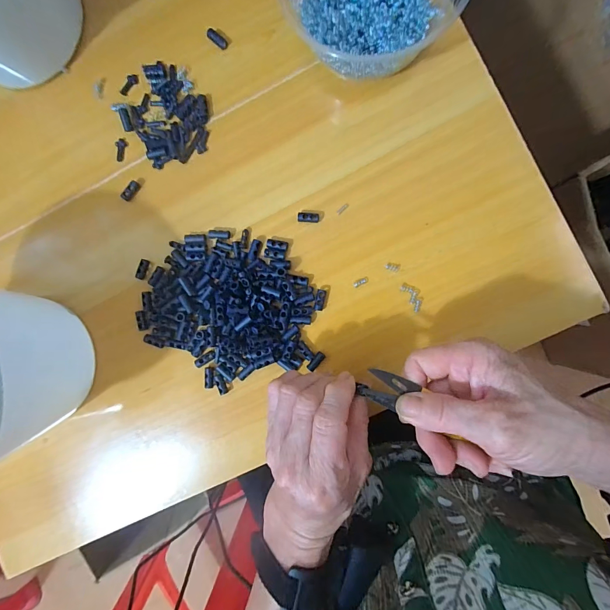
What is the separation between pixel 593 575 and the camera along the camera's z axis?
0.18m

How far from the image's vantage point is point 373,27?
0.27 metres

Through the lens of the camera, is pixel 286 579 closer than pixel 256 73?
Yes

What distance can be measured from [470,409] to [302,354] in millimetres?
140

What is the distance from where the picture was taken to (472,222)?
28.6 cm

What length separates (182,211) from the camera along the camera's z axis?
1.016ft

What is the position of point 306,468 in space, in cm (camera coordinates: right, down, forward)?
(0.1, 9.8, 20.5)

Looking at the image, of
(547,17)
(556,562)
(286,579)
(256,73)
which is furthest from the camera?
(547,17)

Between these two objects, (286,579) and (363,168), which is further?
(363,168)

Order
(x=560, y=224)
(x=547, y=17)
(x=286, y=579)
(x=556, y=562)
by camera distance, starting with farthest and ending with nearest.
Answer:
1. (x=547, y=17)
2. (x=560, y=224)
3. (x=286, y=579)
4. (x=556, y=562)

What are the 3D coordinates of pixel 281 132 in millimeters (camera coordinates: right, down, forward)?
(-21, -152, 301)

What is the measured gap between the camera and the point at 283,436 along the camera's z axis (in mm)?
223

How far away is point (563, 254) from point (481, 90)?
152 mm

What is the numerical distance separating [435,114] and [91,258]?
332 mm

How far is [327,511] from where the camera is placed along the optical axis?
19.9 cm

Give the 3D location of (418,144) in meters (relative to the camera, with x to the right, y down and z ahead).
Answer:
(0.096, -0.136, 0.289)

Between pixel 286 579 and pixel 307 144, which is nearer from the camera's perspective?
pixel 286 579

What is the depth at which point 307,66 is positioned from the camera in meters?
0.29

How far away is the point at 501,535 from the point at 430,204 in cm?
25.1

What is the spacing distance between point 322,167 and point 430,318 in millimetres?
161

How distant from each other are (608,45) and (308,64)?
0.87 meters

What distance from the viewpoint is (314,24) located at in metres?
0.27

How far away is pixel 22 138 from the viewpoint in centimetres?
33.0
